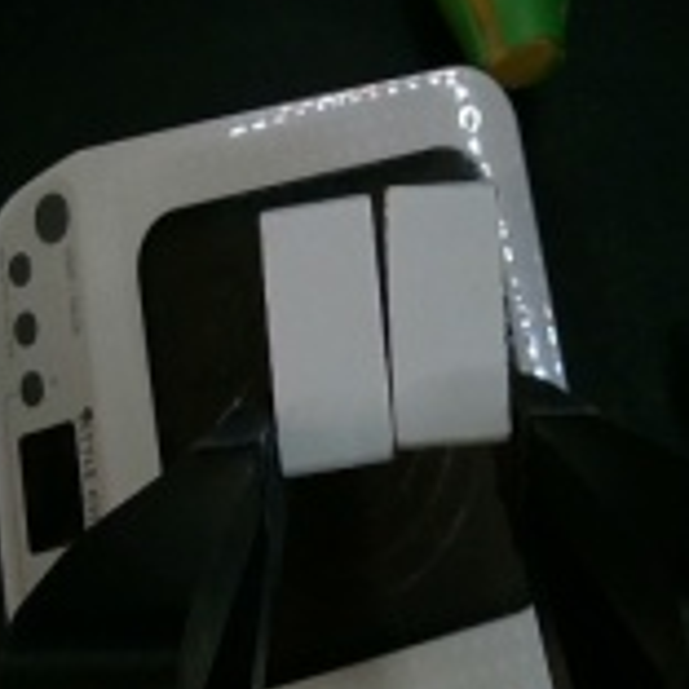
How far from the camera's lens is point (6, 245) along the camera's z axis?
0.710ft

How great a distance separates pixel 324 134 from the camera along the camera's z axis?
0.715ft

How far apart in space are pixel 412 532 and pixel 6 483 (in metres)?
0.123

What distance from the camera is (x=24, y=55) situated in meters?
0.245

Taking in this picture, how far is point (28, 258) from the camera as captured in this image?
21.5cm

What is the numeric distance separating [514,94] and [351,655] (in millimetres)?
160

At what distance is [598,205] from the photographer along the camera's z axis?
9.90 inches

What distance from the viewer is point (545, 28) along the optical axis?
22.5 centimetres

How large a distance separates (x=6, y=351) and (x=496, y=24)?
17.5cm

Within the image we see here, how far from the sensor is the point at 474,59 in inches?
9.25

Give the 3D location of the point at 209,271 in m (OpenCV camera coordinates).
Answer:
(-0.042, -0.017, 0.216)

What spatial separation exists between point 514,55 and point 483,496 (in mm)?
109

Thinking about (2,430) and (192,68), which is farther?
(192,68)

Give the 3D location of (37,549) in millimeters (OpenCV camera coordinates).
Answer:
(-92, 46, 209)

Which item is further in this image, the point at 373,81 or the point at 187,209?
the point at 373,81

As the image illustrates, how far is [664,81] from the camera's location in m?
0.261

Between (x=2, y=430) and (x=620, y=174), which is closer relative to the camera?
(x=2, y=430)

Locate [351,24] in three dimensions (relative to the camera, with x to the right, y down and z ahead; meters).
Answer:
(0.003, -0.089, 0.255)

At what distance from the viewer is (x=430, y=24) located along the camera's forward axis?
0.257m

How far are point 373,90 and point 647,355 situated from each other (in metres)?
0.120

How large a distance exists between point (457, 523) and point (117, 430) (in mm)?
104
